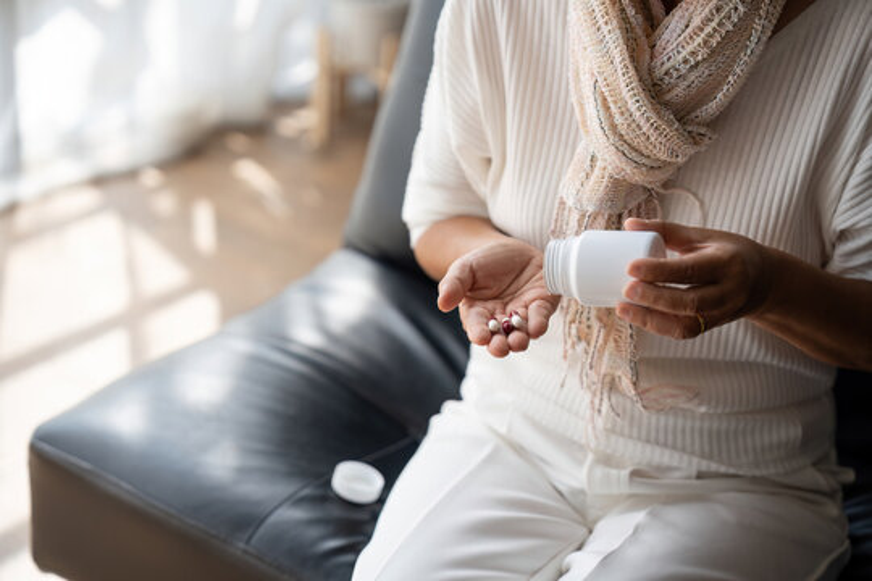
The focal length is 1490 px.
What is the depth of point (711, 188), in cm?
120.5
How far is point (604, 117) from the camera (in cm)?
116.7
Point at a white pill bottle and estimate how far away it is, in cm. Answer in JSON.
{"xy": [598, 263], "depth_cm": 106.3}
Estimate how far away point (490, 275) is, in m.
1.210
